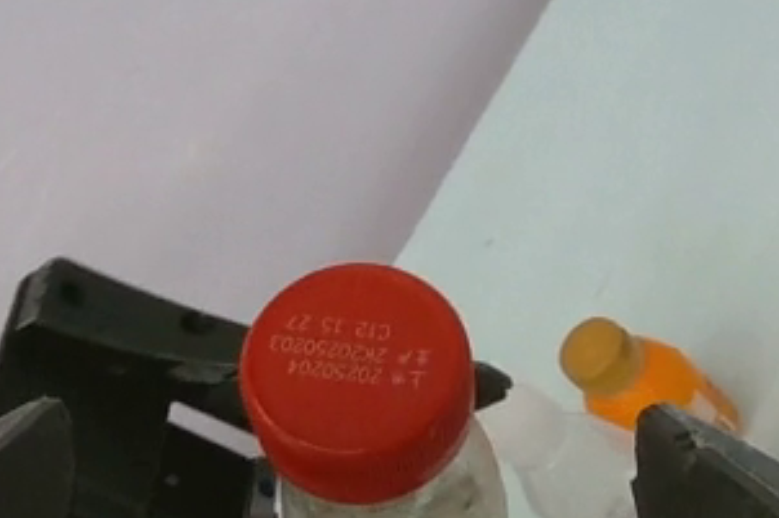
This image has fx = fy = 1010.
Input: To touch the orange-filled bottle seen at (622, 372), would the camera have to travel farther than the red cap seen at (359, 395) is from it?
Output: Yes.
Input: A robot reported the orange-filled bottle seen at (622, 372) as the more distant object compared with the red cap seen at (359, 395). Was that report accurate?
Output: Yes.
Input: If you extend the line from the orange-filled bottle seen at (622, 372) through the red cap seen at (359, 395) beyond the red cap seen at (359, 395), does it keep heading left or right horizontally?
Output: Left.
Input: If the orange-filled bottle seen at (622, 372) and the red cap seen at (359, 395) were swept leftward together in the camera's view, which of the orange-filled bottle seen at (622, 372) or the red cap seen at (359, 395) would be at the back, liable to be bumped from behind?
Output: The orange-filled bottle.
